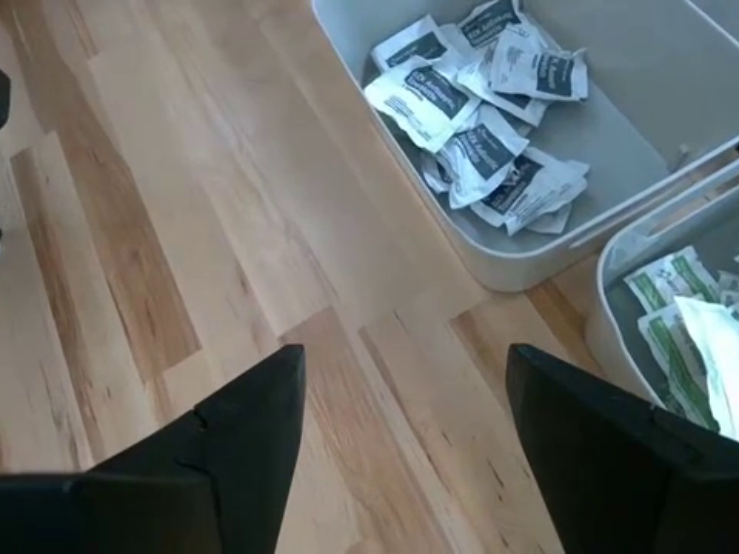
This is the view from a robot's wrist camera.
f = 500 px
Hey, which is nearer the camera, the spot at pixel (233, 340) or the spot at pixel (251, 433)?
The spot at pixel (251, 433) sits closer.

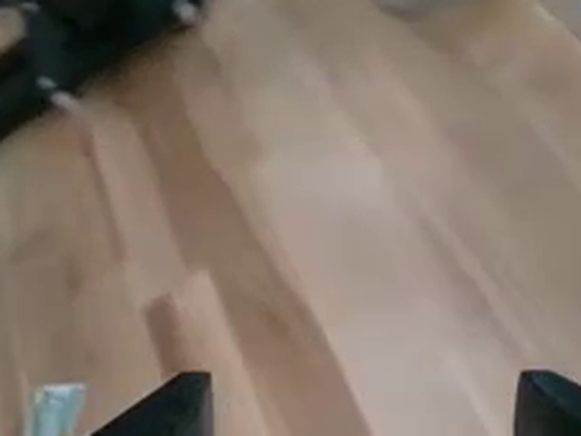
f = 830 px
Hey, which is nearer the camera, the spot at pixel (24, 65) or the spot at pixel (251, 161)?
The spot at pixel (251, 161) sits closer.

